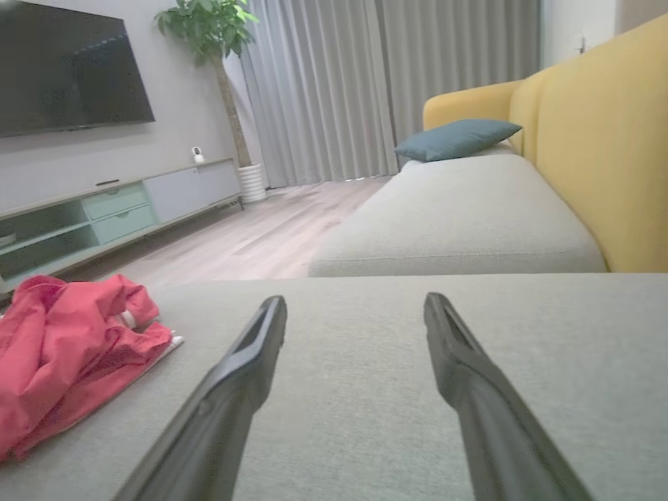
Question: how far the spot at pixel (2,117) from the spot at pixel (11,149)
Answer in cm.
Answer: around 18 centimetres

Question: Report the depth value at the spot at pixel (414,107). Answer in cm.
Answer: around 354 centimetres

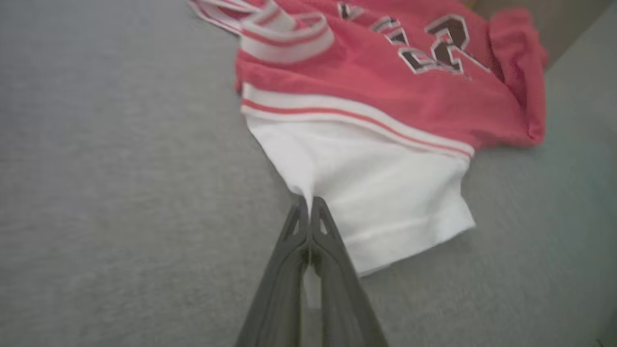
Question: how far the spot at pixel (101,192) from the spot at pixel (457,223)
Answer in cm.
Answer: around 18 centimetres

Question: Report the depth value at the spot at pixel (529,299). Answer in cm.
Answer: around 14 centimetres

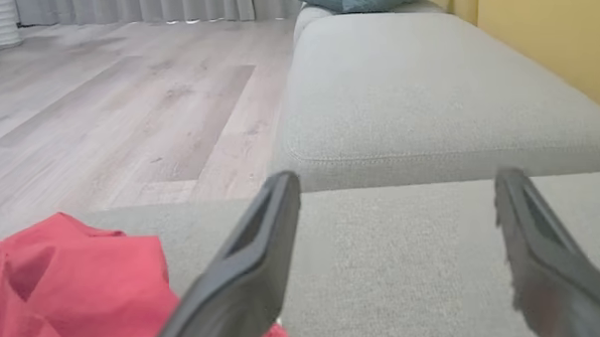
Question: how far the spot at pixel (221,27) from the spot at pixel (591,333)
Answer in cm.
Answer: around 360 centimetres

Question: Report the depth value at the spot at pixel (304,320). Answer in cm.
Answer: around 34 centimetres

